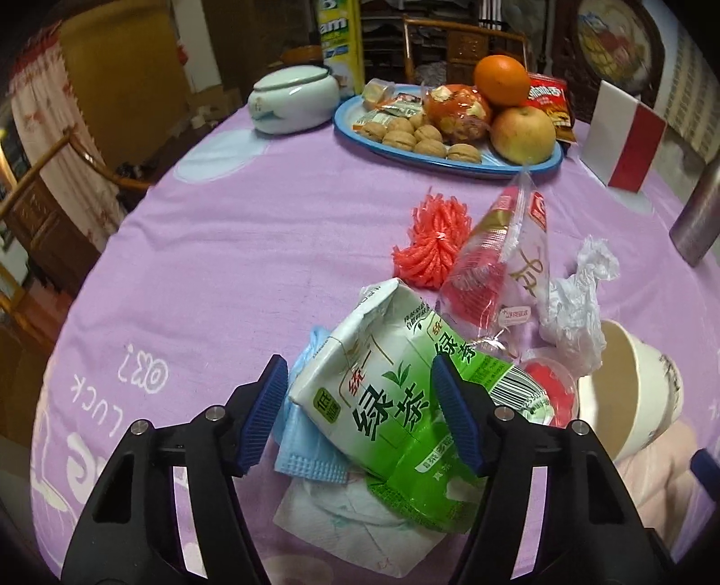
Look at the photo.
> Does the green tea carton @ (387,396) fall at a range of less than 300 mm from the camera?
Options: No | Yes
Yes
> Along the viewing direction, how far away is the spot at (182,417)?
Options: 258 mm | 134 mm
134 mm
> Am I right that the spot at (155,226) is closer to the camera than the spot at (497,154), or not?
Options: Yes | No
Yes
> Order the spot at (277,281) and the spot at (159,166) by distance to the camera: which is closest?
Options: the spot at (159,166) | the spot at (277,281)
the spot at (277,281)
